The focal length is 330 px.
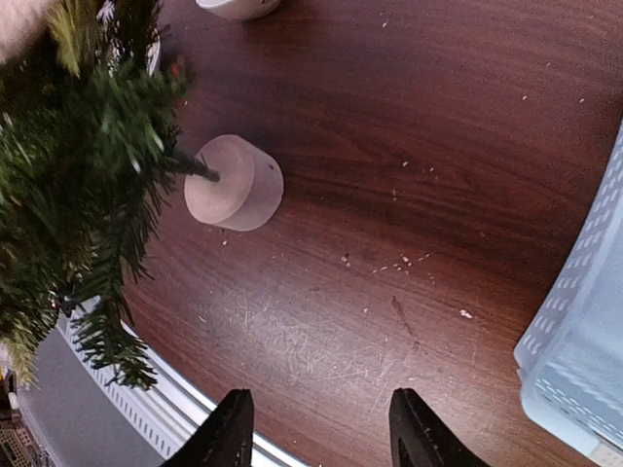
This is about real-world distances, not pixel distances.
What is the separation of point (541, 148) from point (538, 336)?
142mm

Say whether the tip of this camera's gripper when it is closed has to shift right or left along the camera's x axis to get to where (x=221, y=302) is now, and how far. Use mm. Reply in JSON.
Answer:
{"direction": "left", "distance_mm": 93}

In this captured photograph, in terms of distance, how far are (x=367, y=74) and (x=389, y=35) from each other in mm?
50

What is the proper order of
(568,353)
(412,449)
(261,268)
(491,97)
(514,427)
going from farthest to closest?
(261,268) > (491,97) > (514,427) > (568,353) > (412,449)

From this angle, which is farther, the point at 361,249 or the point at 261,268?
the point at 261,268

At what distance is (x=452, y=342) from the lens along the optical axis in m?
0.220

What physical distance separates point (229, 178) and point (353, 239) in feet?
0.366

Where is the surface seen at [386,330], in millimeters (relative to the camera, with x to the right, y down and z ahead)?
(54, 75, 241)

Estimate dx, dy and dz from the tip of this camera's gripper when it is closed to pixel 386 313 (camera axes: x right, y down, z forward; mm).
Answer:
(52, 8, 150)

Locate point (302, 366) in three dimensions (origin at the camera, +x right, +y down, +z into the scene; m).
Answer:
(-0.012, 0.114, 0.263)

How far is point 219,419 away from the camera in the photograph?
7.3cm

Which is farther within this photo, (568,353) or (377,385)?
(377,385)

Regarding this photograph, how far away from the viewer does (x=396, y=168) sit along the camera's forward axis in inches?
10.04

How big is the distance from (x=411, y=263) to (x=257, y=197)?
0.131m

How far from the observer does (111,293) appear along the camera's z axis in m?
0.127

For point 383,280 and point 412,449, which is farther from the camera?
point 383,280

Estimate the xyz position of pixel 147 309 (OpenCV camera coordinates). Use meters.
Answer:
(-0.199, 0.092, 0.347)

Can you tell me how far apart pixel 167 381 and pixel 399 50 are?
42.0 centimetres

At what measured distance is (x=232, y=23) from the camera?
0.365 m

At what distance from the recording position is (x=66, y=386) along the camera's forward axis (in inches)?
16.57

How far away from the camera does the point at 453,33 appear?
0.815ft

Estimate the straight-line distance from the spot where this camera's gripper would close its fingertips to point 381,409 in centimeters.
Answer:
17.1

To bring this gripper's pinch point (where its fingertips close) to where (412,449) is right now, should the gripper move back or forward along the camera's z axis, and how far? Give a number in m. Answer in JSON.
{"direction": "back", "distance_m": 0.026}

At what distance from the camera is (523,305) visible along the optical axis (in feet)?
0.666

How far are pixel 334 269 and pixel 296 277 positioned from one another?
0.035 meters

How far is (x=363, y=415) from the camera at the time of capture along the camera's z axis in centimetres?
23.6

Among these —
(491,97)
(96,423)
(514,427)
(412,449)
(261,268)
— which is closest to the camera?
(412,449)
